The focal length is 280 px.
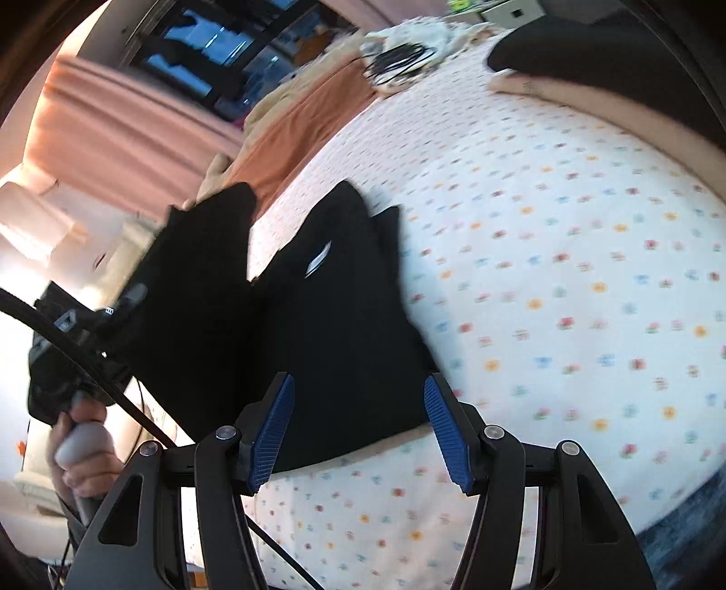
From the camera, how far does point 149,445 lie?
64 millimetres

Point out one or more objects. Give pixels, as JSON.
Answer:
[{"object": "white sheet", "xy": [566, 282]}]

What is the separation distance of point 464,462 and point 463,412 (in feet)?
0.07

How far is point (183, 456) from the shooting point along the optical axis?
0.07m

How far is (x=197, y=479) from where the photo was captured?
0.05 metres

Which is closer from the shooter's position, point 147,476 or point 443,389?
point 147,476

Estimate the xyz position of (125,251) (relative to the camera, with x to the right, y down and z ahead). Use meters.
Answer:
(-1.412, -0.328, 1.300)

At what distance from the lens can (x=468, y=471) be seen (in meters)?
0.06

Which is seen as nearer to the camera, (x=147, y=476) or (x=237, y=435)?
(x=147, y=476)

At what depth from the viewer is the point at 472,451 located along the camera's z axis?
2.69 inches

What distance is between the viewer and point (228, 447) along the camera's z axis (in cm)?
6.8

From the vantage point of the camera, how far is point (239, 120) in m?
1.27

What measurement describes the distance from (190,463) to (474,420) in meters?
0.09

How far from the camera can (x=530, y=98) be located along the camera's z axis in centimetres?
23.5

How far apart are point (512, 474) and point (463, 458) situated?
0.02 m

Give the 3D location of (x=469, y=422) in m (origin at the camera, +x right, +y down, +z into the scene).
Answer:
(0.036, 0.038, 0.081)
